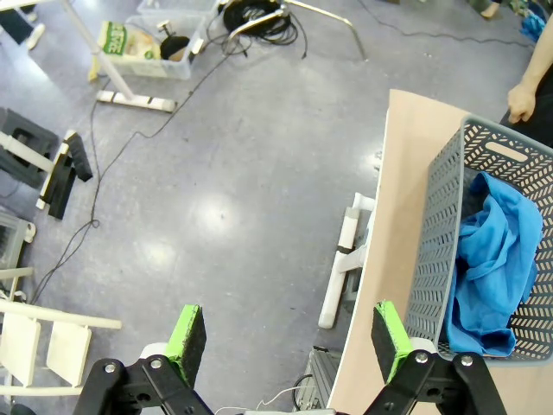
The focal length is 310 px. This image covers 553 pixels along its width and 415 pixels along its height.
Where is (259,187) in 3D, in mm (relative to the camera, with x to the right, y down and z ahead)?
(-75, -101, 1355)

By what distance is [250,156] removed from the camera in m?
1.39

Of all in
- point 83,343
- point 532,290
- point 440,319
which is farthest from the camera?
point 83,343

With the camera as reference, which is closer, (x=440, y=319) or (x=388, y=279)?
(x=440, y=319)

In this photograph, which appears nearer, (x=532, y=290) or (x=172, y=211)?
(x=532, y=290)

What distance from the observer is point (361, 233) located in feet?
4.14

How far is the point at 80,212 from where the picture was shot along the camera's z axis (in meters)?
1.38

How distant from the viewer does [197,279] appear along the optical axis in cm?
128.3

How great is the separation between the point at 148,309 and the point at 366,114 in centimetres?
135.1

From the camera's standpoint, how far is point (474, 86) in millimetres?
1459

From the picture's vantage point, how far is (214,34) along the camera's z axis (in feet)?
5.15

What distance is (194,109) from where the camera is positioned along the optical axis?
145.8 cm

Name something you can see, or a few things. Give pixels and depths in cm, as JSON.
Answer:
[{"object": "blue shirt", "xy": [492, 251], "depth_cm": 29.1}]

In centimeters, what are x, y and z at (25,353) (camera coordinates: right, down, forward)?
(-95.9, 54.3, 82.1)

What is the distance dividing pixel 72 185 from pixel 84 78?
720 mm

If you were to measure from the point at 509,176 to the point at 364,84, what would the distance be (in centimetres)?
118.7

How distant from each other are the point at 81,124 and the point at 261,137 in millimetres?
1048

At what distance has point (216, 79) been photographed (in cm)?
149.3
